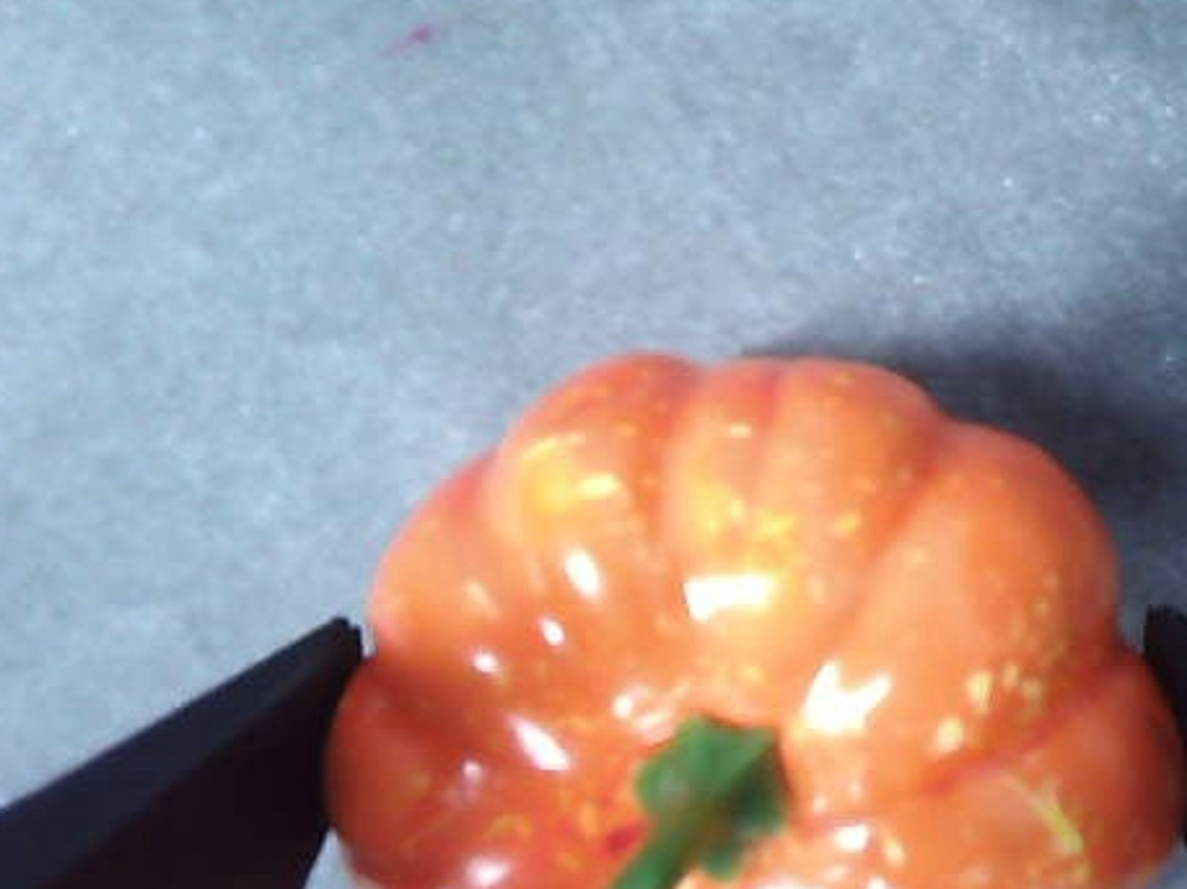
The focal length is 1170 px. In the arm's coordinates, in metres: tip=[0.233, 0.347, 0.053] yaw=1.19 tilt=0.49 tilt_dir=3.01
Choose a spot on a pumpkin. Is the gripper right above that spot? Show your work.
Pumpkin: pixel (745, 690)
Going straight down, the gripper lands at: (760, 652)
Error right in the image ≈ 0.002 m
Error up in the image ≈ 0.001 m
Image right, in the arm's axes = (cos(yaw), sin(yaw)) = (cos(1.19), sin(1.19)) = (0.372, 0.928)
Image up, in the arm's axes = (-sin(yaw), cos(yaw)) = (-0.928, 0.372)
Move = error right × image right + error up × image up = 0.002 × (0.372, 0.928) + 0.001 × (-0.928, 0.372) = (0.000, 0.002) m
Target = tip + move = (0.233, 0.347) + (0.000, 0.002) = (0.233, 0.349) m
Length of the move = √(0.000² + 0.002²) = 0.002 m
Lined up (within 0.02 m)? 0.002 < 0.02, so yes
